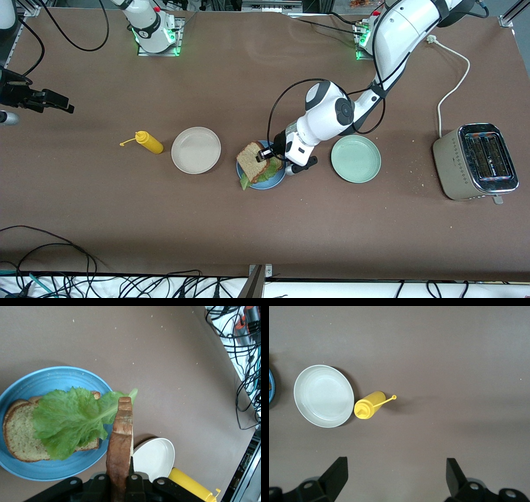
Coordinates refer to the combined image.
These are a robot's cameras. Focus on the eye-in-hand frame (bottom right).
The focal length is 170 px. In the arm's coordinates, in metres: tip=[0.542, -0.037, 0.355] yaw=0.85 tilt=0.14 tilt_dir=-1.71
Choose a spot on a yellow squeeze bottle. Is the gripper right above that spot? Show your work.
Yellow squeeze bottle: at (368, 405)
Where the gripper would land: (418, 397)
Error right in the picture: about -0.105 m
Error up in the picture: about 0.005 m, after correcting for the viewing angle (in raw pixels, the point is below the landing spot)
Picture right, in the arm's axes = (cos(yaw), sin(yaw)) = (cos(0.85), sin(0.85)) = (0.660, 0.751)
Picture up, in the arm's axes = (-sin(yaw), cos(yaw)) = (-0.751, 0.660)
Move = error right * picture right + error up * picture up = -0.105 * (0.660, 0.751) + 0.005 * (-0.751, 0.660) = (-0.073, -0.076) m
New position = tip + move = (0.542, -0.037) + (-0.073, -0.076) = (0.469, -0.113) m
Length of the move = sqrt((-0.073)^2 + (-0.076)^2) = 0.105 m
Lined up (within 0.02 m)? 0.105 >= 0.02, so no
